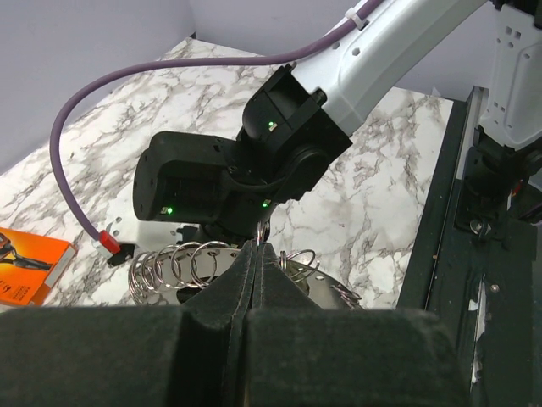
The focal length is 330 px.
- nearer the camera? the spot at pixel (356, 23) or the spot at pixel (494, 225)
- The spot at pixel (356, 23)
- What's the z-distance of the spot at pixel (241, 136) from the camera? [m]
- Approximately 0.290 m
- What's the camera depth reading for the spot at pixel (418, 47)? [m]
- Approximately 0.234 m
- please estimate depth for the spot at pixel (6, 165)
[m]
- Approximately 0.610 m
